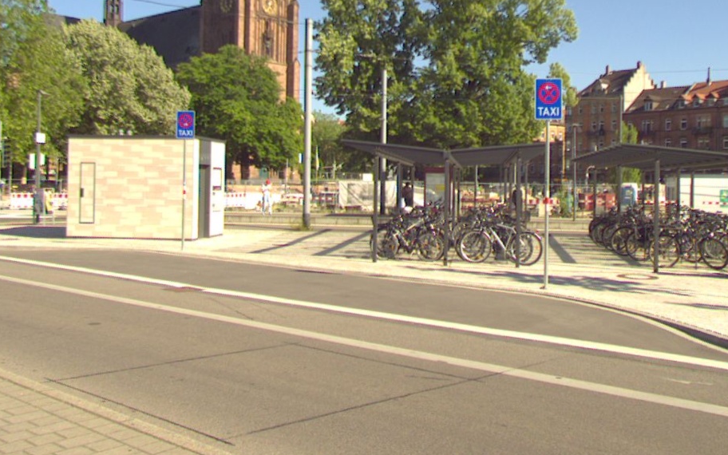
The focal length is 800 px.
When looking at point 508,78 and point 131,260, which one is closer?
point 131,260

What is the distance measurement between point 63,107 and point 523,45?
38557mm

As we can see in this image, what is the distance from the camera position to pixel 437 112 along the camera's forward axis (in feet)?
193

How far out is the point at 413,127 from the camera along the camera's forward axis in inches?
2315

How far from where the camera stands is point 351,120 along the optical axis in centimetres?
6087

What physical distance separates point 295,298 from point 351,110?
51045mm

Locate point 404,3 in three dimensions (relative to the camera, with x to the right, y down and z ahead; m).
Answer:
(3.31, -17.90, 64.30)

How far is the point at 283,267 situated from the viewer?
15.6 metres

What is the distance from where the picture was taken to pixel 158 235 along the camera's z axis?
73.5 feet

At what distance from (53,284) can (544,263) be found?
1022 centimetres

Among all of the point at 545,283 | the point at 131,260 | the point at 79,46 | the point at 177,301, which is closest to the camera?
the point at 177,301

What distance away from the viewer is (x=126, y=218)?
22.5 meters

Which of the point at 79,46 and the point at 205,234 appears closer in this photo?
the point at 205,234

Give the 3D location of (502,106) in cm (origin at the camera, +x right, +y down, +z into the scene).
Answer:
(1014, -860, 5736)

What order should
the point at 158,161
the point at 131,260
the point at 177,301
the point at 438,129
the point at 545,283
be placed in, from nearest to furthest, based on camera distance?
the point at 177,301 < the point at 545,283 < the point at 131,260 < the point at 158,161 < the point at 438,129

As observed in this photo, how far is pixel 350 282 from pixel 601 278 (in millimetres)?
5017

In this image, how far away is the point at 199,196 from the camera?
928 inches

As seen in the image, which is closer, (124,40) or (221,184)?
(221,184)

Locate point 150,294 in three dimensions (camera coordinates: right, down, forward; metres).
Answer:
(-3.12, 0.94, 11.93)

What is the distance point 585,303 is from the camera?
10871 millimetres

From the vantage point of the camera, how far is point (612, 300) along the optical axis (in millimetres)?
11075

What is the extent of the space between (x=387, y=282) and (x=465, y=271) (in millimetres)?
2912

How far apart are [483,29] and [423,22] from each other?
225 inches
